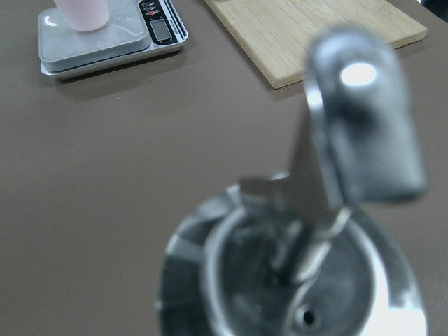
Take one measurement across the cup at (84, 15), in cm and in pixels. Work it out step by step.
Actual span ≈ 5.8 cm
Opposite edges: (63, 15), (108, 15)
Span in the image = 108 - 63 = 45 px
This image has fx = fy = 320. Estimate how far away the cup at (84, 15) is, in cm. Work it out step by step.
Distance = focal length · actual span / span in the image = 320 · 5.8 / 45 = 41.2 cm
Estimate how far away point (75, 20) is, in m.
0.43
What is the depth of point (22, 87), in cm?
44.4
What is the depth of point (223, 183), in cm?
33.5
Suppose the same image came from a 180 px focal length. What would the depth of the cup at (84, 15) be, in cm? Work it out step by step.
Distance = focal length · actual span / span in the image = 180 · 5.8 / 45 = 23.2 cm
